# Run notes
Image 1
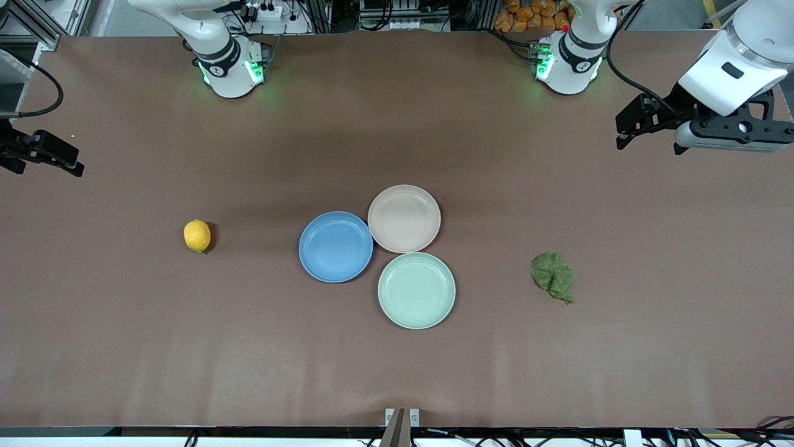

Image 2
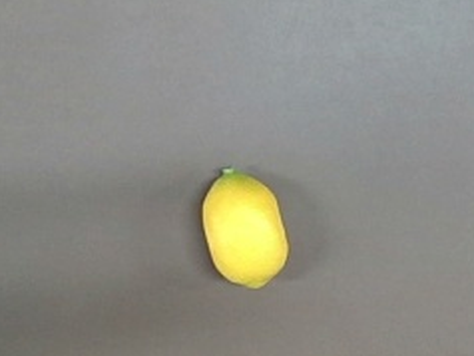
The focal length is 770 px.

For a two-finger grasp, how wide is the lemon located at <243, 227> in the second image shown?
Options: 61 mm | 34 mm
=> 61 mm
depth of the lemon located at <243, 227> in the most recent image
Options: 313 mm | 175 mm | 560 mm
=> 560 mm
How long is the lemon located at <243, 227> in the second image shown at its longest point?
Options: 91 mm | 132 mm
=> 91 mm
